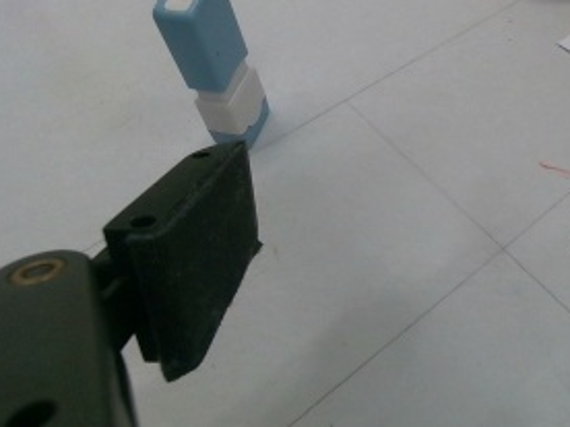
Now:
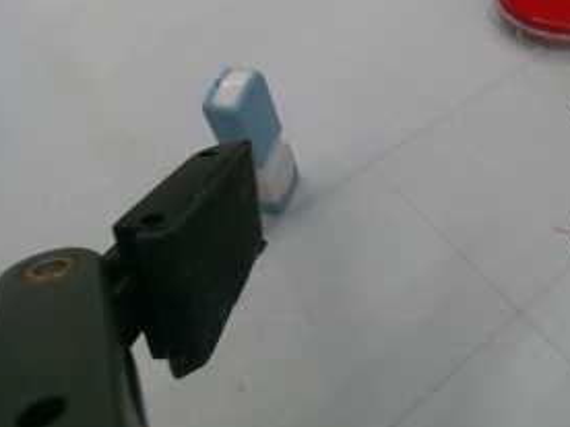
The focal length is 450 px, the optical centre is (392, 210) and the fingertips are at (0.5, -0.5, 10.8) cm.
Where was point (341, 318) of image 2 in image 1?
[311, 255]
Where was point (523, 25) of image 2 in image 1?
out of view
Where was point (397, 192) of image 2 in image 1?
[374, 128]
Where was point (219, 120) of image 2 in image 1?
[172, 29]
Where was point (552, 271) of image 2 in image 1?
[538, 207]
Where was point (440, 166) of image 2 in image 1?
[422, 102]
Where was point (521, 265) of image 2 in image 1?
[505, 201]
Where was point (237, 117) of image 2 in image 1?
[192, 26]
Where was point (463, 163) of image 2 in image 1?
[446, 100]
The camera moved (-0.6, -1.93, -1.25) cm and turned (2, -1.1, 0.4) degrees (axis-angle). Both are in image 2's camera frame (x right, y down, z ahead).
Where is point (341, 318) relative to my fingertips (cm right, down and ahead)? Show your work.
Match in image 1: (311, 255)
Lens distortion: small
Without the rotation = (311, 255) rotated by (-2, 1.1, -0.4) degrees = (320, 271)
Disparity in y = 271 - 318 = -47 px
Pixels from centre = 271 - 210 = 61 px
Depth = (focal length * move down - pixels from centre * move ahead) / disparity = (450 * (-1.93) - 61 * (-1.25)) / (-47) = (-868.5 - (-76.25)) / (-47) = -792.25 / (-47) = 16.9 cm
Right of the camera = (x - centre x) * depth / focal length = (341 - 392) * 16.9 / 450 = -1.9 cm
Down from the camera = (y - centre y) * depth / focal length = (318 - 210) * 16.9 / 450 = 4.1 cm
Offset = (right, down, depth) - fingertips = (-1.9, 4.1, 16.9) - (0.5, -0.5, 10.8) = (-2.4, 4.6, 6.1) cm
Between the fingers? no
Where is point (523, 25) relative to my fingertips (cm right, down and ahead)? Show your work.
Match in image 1: out of view, so can't triangulate
Estimated depth ~ 24.0 cm
Right of the camera = (x - centre x) * depth / focal length = (523 - 392) * 24.0 / 450 = 7.0 cm
Down from the camera = (y - centre y) * depth / focal length = (25 - 210) * 24.0 / 450 = -9.9 cm
Offset = (right, down, depth) - fingertips = (7.0, -9.9, 24.0) - (0.5, -0.5, 10.8) = (6.5, -9.4, 13.2) cm
Between the fingers? no
